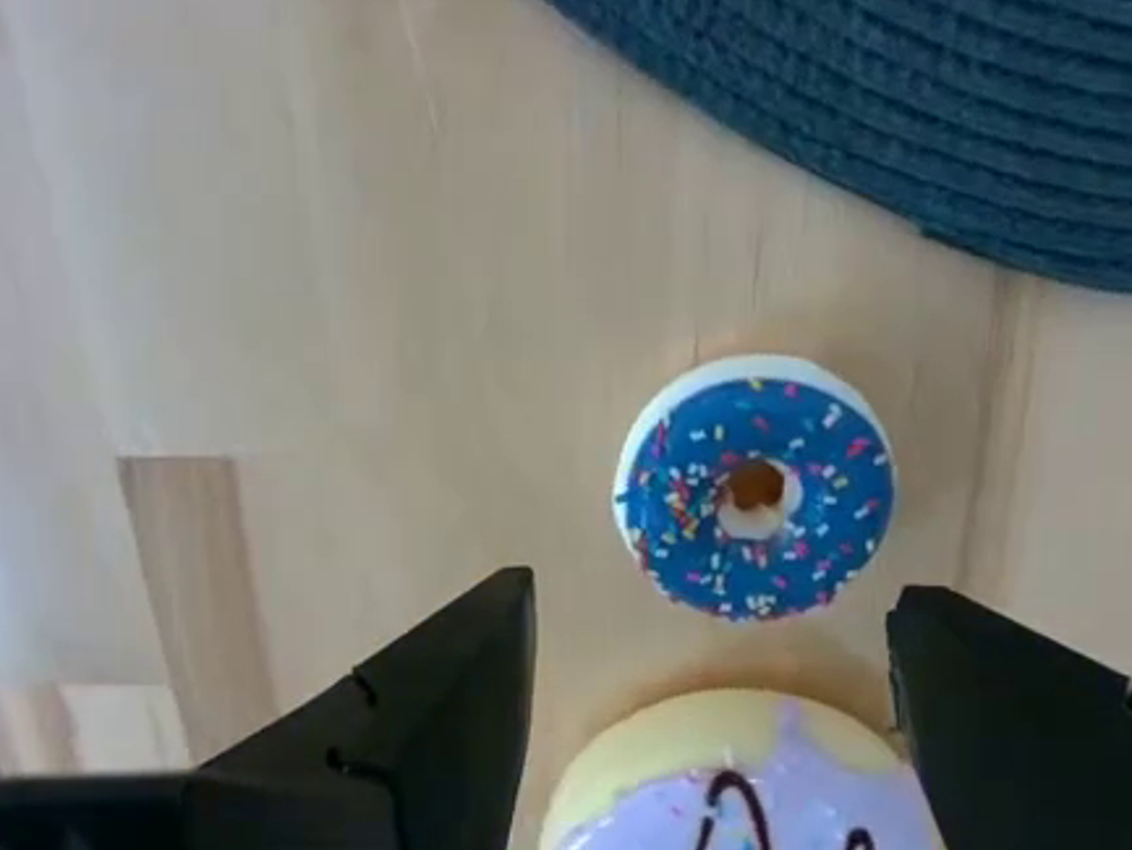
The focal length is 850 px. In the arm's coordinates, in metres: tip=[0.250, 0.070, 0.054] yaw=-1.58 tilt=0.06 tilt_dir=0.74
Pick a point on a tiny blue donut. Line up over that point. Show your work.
Tiny blue donut: pixel (756, 464)
Going straight down, the gripper lands at: (714, 513)
Error right in the image ≈ 0.007 m
Error up in the image ≈ 0.006 m
Image right, in the arm's axes = (cos(yaw), sin(yaw)) = (cos(-1.58), sin(-1.58)) = (-0.009, -1.000)
Image up, in the arm's axes = (-sin(yaw), cos(yaw)) = (1.000, -0.009)
Move = error right × image right + error up × image up = 0.007 × (-0.009, -1.000) + 0.006 × (1.000, -0.009) = (0.006, -0.007) m
New position = tip + move = (0.250, 0.070) + (0.006, -0.007) = (0.256, 0.063) m
Distance to move = √(0.006² + (-0.007)²) = 0.009 m
Lined up to begin with (within 0.02 m)? 0.009 < 0.02, so yes
